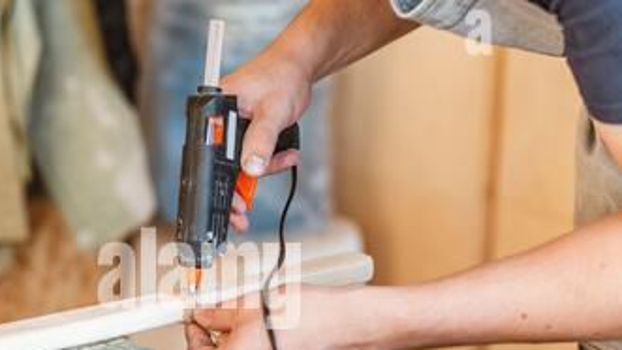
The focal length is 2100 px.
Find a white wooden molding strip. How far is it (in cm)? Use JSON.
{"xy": [91, 322], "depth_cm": 149.2}
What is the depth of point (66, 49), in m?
2.238
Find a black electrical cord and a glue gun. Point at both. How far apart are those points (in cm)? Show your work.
Black electrical cord: pixel (269, 281), depth ≈ 152.1 cm
Glue gun: pixel (213, 168), depth ≈ 152.2 cm
Offset in the image plane ≈ 9.1 cm
Depth offset = 152.2 - 152.1 = 0.1 cm
Distance = √(offset in the image plane² + depth offset²) = √(9.1² + 0.1²) = 9.1 cm
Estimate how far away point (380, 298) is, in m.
1.440
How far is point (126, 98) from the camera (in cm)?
227.8
